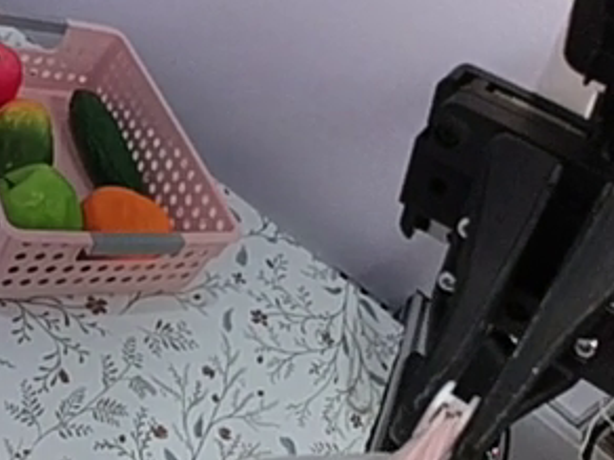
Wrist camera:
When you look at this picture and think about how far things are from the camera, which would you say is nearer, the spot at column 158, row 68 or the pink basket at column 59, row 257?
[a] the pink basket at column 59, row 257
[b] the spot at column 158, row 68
[a]
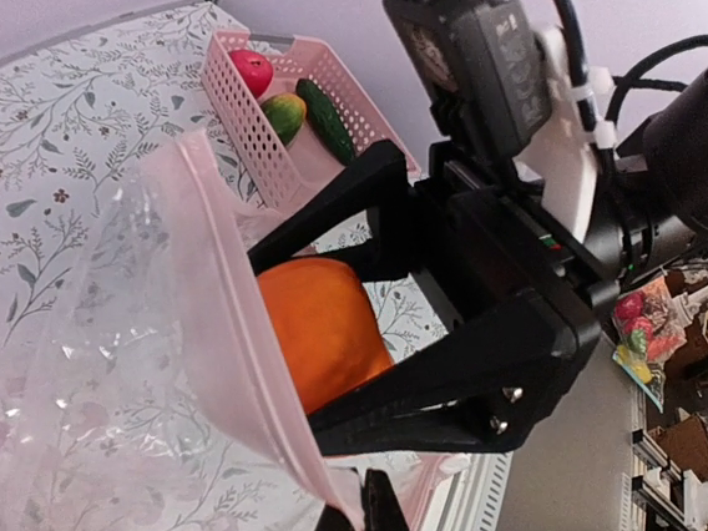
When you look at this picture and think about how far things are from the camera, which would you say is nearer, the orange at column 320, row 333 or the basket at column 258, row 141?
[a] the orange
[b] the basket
[a]
